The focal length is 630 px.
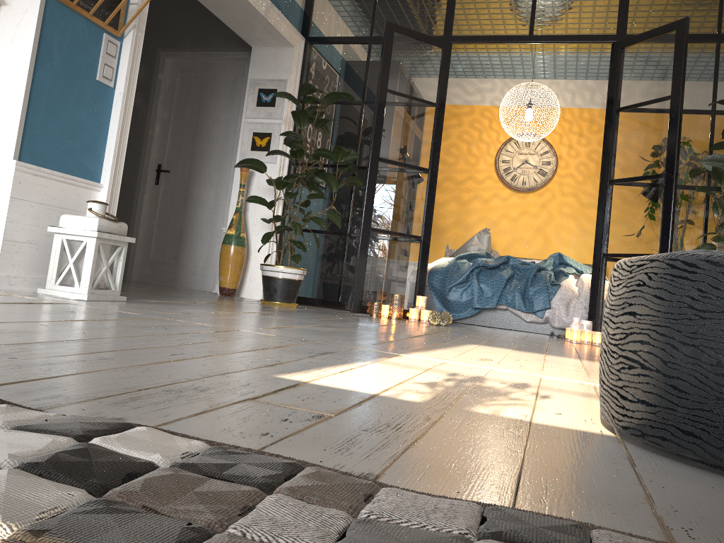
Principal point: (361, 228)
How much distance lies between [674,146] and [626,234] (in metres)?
0.69

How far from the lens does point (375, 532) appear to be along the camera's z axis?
0.52 metres

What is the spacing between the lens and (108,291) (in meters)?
3.05

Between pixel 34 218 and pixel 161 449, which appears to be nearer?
pixel 161 449

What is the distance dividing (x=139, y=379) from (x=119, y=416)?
29cm

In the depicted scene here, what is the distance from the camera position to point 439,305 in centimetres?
545

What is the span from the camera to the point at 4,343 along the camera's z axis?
1.38 meters

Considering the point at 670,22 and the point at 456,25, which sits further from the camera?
the point at 456,25

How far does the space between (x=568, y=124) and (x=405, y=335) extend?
5224 mm

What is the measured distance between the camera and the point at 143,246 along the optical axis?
241 inches

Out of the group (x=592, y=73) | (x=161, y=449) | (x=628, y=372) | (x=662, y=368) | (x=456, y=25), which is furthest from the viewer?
(x=592, y=73)

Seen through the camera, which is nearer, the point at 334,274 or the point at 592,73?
the point at 334,274

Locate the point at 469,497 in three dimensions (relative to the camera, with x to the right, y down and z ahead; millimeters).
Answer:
(121, 302, 704)

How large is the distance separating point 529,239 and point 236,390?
6670mm

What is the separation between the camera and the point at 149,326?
211 centimetres

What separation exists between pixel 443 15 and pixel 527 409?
14.9ft

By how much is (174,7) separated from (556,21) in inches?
145

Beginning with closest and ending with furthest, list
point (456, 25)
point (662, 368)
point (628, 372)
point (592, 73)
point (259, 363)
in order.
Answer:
point (662, 368) → point (628, 372) → point (259, 363) → point (456, 25) → point (592, 73)

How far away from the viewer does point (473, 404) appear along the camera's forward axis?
132cm

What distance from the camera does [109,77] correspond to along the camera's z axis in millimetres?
3366

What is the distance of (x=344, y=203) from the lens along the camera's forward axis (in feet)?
17.5

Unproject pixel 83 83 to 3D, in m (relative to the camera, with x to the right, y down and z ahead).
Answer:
(-1.43, -0.75, 3.22)

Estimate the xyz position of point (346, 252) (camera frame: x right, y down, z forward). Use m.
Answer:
(-0.13, 0.20, 5.28)
